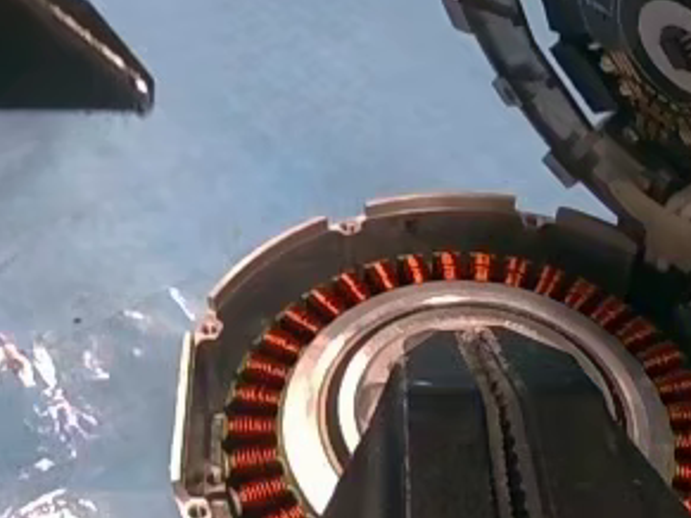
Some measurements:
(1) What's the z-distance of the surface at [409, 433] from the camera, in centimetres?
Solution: 7 centimetres
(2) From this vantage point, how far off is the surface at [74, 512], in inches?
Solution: 7 inches
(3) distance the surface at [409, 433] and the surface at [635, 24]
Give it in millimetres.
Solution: 83 millimetres
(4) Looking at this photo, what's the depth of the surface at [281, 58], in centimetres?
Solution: 29 centimetres
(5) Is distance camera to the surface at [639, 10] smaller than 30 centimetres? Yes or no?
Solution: Yes
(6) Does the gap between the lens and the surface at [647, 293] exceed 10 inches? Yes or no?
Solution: No
